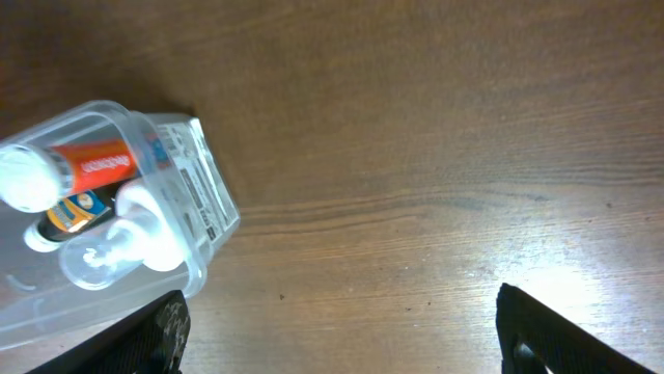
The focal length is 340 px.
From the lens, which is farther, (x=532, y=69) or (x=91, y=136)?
(x=532, y=69)

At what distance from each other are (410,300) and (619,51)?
0.250 m

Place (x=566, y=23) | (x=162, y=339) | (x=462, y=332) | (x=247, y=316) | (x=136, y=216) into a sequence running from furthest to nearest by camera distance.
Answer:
(x=247, y=316), (x=462, y=332), (x=566, y=23), (x=136, y=216), (x=162, y=339)

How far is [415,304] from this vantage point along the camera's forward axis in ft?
1.015

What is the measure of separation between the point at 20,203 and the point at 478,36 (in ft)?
0.984

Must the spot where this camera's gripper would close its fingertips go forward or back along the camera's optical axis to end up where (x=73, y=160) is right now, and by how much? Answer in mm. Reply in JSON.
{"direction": "forward", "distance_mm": 83}

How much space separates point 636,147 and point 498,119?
0.103m

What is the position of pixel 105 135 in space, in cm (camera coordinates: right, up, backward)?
(-14.7, 3.3, -21.9)

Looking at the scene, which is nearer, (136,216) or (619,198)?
(136,216)

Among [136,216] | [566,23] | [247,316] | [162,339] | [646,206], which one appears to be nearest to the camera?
[162,339]

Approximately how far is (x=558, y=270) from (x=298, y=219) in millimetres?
227

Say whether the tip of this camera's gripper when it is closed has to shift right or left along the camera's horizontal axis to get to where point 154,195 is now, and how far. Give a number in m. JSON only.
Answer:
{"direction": "left", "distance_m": 0.106}

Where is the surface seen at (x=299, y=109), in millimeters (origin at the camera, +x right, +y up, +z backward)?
(-24, 63, -277)

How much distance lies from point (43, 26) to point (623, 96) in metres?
0.469

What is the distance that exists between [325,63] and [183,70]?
0.396 feet

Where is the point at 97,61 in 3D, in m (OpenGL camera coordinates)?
(-0.202, 0.108, -0.290)

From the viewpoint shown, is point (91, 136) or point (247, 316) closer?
point (91, 136)

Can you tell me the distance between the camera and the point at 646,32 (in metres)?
0.231

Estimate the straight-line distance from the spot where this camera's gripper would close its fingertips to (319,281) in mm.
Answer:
228

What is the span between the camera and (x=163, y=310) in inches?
3.11

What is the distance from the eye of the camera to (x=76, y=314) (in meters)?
0.369

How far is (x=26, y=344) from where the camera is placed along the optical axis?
395mm

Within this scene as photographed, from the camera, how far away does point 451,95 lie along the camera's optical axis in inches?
10.16

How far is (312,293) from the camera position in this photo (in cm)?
32.1

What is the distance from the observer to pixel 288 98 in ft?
0.904

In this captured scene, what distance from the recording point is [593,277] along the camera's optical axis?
0.281m

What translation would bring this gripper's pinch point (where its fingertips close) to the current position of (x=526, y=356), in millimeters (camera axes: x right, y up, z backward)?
(43, -2, 23)
